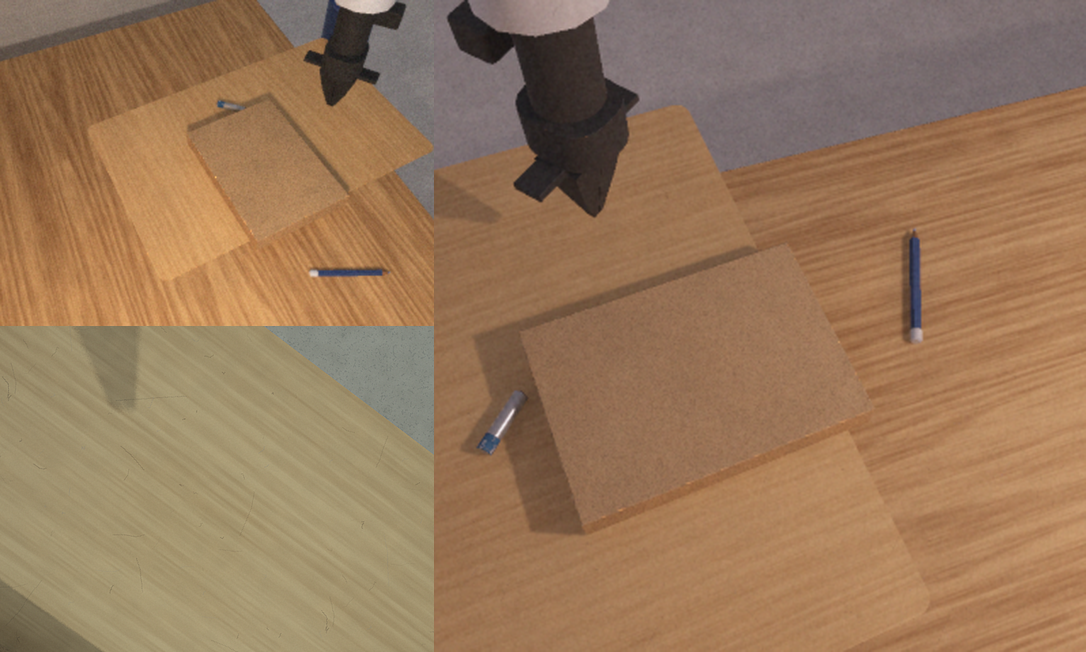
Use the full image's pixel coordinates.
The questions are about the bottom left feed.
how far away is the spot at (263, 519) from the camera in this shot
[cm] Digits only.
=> 16
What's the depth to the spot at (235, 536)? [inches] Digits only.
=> 6
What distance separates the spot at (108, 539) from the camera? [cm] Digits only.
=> 16
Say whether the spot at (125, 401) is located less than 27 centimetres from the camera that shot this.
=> Yes.
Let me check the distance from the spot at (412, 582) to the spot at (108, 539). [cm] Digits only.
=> 13
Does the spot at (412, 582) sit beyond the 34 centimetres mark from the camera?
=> No.
